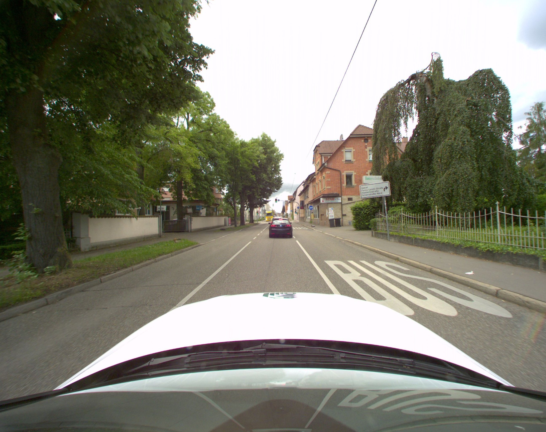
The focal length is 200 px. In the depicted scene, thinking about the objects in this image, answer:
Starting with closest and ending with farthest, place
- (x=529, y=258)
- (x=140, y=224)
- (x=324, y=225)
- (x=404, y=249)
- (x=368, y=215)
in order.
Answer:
(x=529, y=258) < (x=404, y=249) < (x=140, y=224) < (x=368, y=215) < (x=324, y=225)

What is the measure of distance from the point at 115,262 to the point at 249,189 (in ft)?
91.1

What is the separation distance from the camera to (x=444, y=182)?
9533mm

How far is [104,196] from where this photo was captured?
985 cm

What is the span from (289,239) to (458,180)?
8999 millimetres

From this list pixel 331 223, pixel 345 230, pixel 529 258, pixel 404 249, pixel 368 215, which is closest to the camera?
pixel 529 258

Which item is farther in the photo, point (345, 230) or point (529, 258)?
point (345, 230)

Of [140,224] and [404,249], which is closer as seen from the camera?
[404,249]

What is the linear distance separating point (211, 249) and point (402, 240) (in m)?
9.54

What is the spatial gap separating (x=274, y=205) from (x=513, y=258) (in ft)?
220

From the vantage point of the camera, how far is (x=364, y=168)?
83.1 ft

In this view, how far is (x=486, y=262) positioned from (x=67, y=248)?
1159 cm

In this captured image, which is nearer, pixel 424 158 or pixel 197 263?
pixel 197 263

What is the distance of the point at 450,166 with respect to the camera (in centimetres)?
959

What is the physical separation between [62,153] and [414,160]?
62.1 ft

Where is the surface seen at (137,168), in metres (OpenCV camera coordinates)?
(-11.32, -3.74, 16.61)

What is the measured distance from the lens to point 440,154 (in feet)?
32.9

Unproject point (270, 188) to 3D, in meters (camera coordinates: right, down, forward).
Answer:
(-1.58, -6.01, 47.96)

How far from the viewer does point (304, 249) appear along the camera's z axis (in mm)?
9610

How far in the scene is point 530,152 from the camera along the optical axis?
895cm

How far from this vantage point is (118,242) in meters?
12.5

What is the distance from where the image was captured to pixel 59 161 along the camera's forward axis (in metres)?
5.36

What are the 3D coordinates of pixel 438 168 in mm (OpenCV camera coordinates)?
(7937, -2236, 10040)
